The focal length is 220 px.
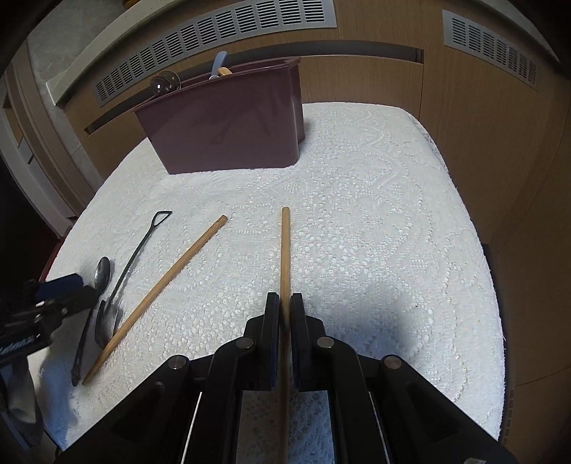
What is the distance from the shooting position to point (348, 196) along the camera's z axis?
0.174m

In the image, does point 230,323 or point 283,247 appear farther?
point 283,247

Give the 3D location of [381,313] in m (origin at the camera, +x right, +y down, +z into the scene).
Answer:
(0.056, 0.041, 0.114)

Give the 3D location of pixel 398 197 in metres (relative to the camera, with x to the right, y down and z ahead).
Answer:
(0.096, -0.038, 0.165)

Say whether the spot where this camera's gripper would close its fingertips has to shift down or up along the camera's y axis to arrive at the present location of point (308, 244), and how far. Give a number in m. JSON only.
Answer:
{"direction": "up", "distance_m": 0.035}

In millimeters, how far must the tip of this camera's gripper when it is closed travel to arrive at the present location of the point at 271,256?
35

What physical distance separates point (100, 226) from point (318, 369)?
30.5 centimetres

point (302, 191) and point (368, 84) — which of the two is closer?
point (302, 191)

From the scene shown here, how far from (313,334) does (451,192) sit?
185mm

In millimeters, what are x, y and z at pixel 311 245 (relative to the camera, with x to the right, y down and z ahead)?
(19, 2, 150)

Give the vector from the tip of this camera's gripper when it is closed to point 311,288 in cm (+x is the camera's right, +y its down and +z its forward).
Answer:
(1.5, -0.8, 0.2)

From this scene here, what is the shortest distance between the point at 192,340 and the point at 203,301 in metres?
0.028

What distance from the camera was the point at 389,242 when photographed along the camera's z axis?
0.464 ft

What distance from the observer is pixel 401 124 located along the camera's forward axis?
9.72 inches

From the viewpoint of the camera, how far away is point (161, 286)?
146mm

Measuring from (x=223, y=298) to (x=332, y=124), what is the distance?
0.843 ft

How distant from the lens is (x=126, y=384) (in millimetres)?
101

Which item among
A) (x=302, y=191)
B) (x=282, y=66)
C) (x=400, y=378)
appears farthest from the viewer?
(x=302, y=191)

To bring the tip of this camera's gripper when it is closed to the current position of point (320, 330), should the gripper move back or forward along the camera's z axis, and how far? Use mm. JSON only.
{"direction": "back", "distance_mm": 41}

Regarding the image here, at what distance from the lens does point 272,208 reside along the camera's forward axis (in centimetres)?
17.8

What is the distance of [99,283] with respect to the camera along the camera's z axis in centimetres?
15.0

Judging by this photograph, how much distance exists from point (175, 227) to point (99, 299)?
0.354 feet

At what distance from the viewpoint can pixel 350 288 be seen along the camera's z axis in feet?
0.416

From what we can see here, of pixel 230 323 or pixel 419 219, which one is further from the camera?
pixel 419 219

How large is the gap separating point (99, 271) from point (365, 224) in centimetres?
24.2

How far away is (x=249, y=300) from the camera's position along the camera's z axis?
0.436 ft

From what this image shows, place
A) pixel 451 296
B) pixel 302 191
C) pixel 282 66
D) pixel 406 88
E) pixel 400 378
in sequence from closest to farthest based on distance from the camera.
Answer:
pixel 400 378, pixel 451 296, pixel 282 66, pixel 302 191, pixel 406 88
